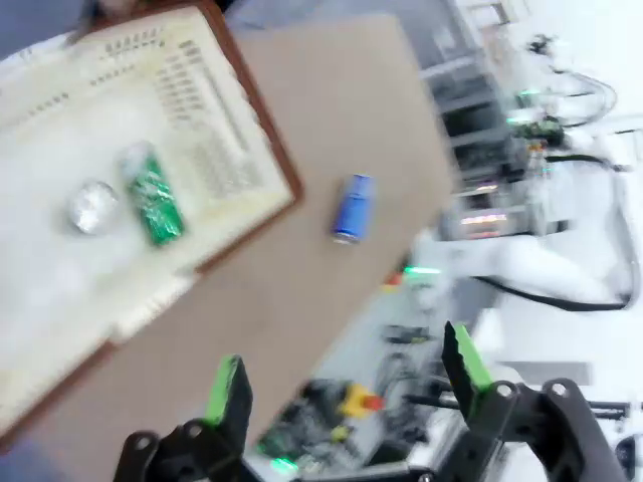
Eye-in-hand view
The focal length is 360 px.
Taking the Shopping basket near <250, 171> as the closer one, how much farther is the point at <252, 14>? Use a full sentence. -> Along the optical axis, the point at <252, 14> is offset behind the Shopping basket near <250, 171> by 1.24 m.
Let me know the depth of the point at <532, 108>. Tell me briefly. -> The depth at the point at <532, 108> is 2.51 m.
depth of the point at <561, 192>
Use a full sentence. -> The point at <561, 192> appears at a camera distance of 2.43 m.
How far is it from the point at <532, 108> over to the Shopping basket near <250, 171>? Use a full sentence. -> A straight line from the point at <532, 108> to the Shopping basket near <250, 171> would be 2.99 m long.
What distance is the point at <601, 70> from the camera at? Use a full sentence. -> Relative to the camera, the point at <601, 70> sits at a depth of 2.77 m.
